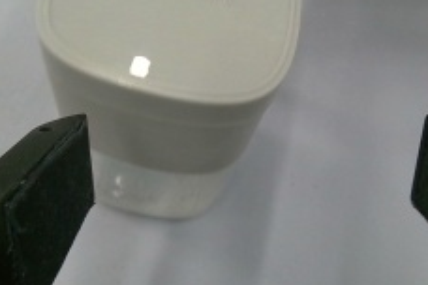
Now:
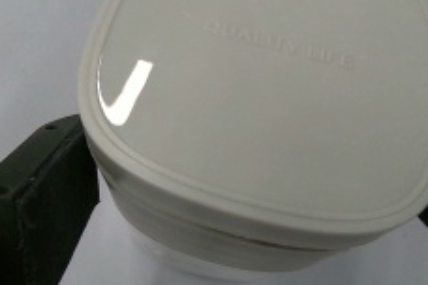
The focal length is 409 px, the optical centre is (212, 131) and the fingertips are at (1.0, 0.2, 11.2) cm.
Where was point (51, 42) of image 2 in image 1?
[10, 20]
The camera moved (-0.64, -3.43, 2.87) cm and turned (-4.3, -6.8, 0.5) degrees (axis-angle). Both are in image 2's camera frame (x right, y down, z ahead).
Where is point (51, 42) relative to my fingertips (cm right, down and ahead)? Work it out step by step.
Same point in image 1: (10, 20)
Lens distortion: small
Without the rotation = (10, 20) rotated by (4.3, 6.8, -0.5) degrees = (62, -6)
Shift in y = -6 - 42 = -48 px
Pixels from centre = -6 - 131 = -137 px
Depth = (focal length × move down - pixels from centre × move ahead) / shift = (409 × (-3.43) - (-137) × 2.87) / (-48) = (-1402.87 - (-393.19)) / (-48) = -1009.68 / (-48) = 21.0 cm
Right of the camera = (x - centre x) × depth / focal length = (51 - 212) × 21.0 / 409 = -8.3 cm
Down from the camera = (y - centre y) × depth / focal length = (42 - 131) × 21.0 / 409 = -4.6 cm
Offset = (right, down, depth) - fingertips = (-8.3, -4.6, 21.0) - (1.0, 0.2, 11.2) = (-9.3, -4.8, 9.8) cm
Between the fingers? no
